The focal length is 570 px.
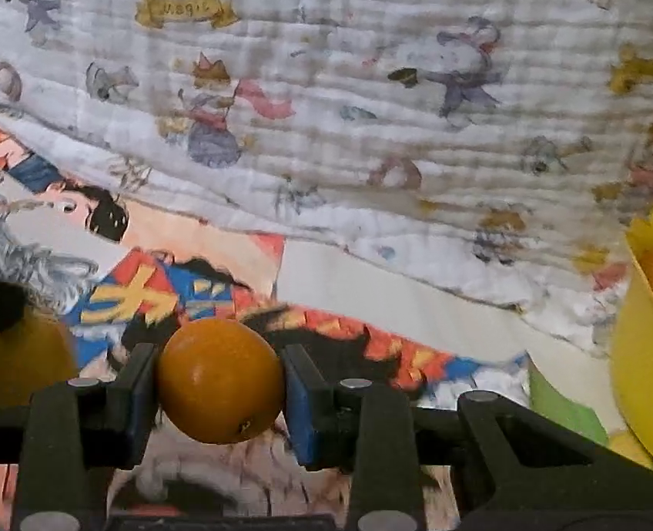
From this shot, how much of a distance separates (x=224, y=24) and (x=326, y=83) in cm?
7.7

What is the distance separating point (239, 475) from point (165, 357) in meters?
0.142

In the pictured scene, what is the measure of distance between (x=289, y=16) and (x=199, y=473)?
0.884 ft

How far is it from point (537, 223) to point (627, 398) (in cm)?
13.8

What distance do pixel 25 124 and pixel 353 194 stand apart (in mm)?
265

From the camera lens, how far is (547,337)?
0.383 metres

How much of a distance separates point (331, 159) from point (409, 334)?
127mm

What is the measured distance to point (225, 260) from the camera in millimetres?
384

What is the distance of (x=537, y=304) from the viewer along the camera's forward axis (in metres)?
0.395

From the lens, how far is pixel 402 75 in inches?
13.57

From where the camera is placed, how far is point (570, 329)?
38.4 cm

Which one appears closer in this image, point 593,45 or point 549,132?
point 593,45

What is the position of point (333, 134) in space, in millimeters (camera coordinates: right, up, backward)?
(5, 86, -374)

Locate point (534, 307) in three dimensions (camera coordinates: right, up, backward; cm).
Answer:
(15.0, -3.1, -39.4)

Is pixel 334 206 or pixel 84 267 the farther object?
pixel 334 206

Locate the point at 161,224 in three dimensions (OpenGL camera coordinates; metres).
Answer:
(-0.116, 0.028, -0.395)

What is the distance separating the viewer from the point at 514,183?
373 mm

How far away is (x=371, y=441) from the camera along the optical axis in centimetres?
8.2

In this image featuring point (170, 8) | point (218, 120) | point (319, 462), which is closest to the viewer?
point (319, 462)

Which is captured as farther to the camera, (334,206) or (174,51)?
(334,206)

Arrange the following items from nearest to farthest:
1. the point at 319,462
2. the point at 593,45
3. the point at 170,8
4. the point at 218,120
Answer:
the point at 319,462, the point at 593,45, the point at 170,8, the point at 218,120

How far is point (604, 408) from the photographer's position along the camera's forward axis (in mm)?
337

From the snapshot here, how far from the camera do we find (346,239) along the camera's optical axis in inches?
16.19
